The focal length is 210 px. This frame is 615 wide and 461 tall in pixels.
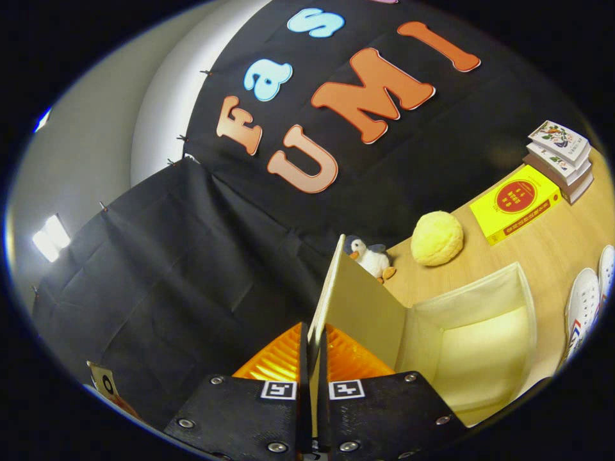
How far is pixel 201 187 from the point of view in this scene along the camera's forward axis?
1.098 metres

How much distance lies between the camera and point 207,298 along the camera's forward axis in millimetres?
854

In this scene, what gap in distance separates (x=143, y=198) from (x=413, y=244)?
4.089ft

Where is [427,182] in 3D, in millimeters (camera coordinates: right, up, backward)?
(456, 217, -691)

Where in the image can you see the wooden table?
[542,250]

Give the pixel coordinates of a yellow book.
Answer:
[514,203]

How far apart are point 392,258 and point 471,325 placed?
520 millimetres

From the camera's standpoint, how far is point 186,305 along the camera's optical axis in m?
0.779

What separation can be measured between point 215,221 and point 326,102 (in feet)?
2.769

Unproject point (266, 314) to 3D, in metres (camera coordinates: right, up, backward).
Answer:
(-0.210, -0.488, -0.975)

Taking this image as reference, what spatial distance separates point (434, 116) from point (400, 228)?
0.586 m

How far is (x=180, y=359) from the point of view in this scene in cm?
62.7

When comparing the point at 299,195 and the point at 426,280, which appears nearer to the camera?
the point at 426,280

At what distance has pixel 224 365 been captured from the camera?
0.719 meters

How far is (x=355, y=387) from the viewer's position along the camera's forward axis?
5.9 centimetres

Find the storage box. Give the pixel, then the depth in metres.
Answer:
(472,340), 0.230 metres

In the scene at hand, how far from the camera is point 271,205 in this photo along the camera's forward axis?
3.828 feet

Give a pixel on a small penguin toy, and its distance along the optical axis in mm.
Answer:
(371,257), 687 mm

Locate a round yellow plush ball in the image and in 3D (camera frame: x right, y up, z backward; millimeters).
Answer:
(437,237), at (333, -19, -465)

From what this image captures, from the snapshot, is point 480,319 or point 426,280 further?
point 426,280

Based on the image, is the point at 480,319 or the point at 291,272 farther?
the point at 291,272

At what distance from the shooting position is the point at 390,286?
25.59 inches
